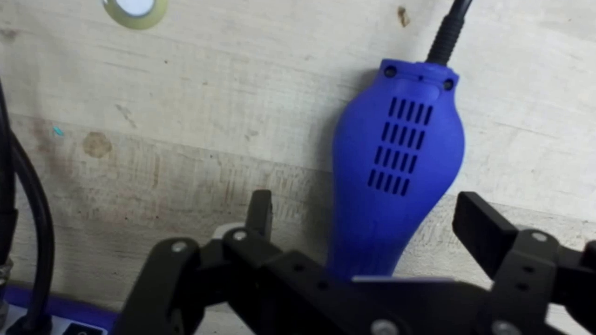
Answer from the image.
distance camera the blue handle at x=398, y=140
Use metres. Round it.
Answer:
0.14
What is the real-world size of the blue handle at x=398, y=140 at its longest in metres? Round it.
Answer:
0.09
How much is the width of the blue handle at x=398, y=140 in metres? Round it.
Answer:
0.05
